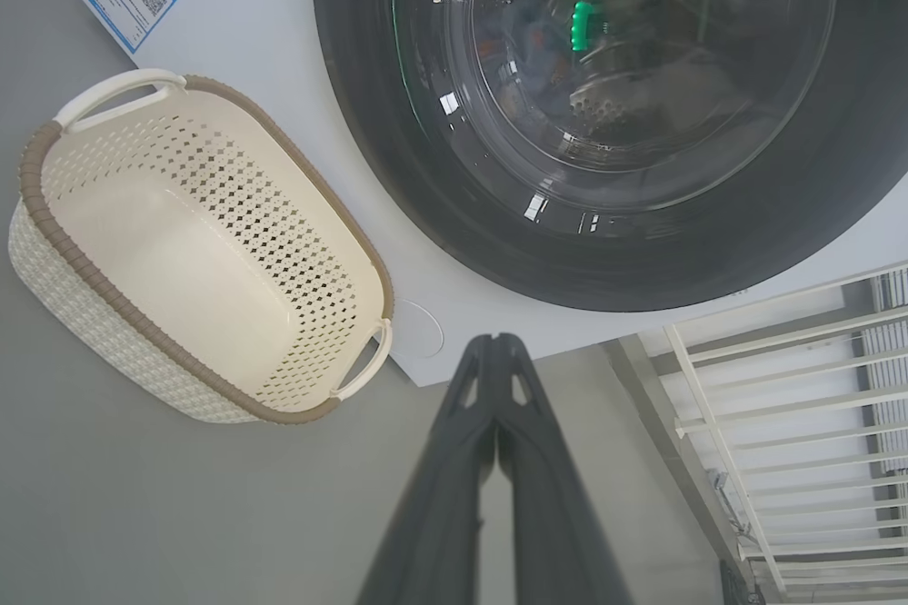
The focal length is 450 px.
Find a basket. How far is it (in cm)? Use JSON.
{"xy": [194, 256], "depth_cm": 46.1}
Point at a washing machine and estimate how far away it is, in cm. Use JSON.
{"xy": [631, 138], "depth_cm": 41.0}
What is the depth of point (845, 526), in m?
1.704
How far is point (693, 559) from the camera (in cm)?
151.9
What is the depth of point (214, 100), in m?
0.387
